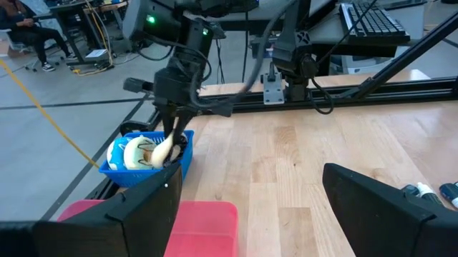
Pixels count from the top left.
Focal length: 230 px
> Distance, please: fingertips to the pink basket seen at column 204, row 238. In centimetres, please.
27.0 cm
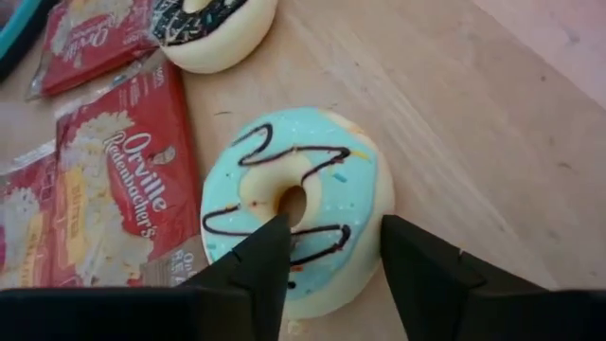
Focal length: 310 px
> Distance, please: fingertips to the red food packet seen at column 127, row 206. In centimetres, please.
12.0 cm
